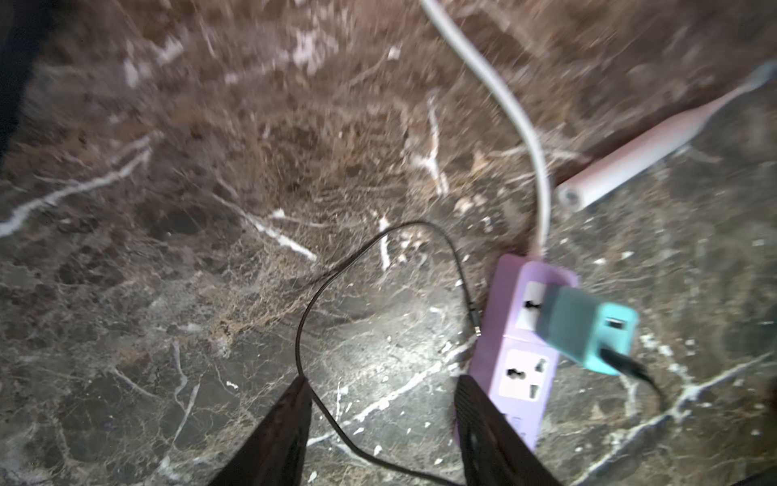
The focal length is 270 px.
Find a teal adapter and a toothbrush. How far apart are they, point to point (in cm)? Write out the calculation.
Teal adapter: at (584, 325), depth ≈ 16.4 cm
Toothbrush: at (613, 169), depth ≈ 21.6 cm
Gap across the image ≈ 11.7 cm
Depth gap = 21.6 - 16.4 = 5.2 cm
Total distance = √(gap across the image² + depth gap²) = √(11.7² + 5.2²) = 12.8 cm
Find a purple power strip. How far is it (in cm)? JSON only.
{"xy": [514, 360], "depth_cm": 20.1}
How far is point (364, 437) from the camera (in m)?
0.22
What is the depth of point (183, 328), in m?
0.20
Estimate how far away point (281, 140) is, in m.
0.20
